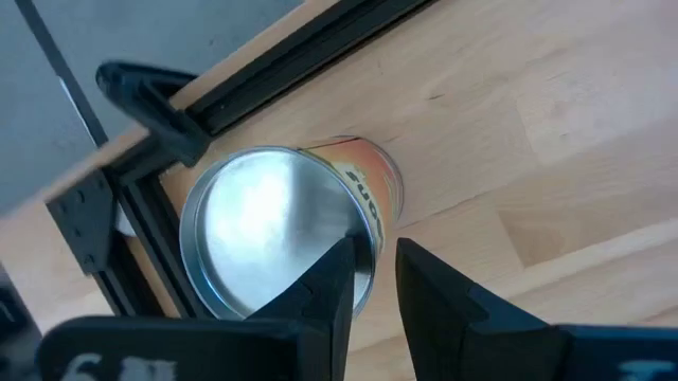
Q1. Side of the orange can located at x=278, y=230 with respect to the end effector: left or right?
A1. left

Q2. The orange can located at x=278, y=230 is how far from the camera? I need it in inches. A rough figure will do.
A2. 5

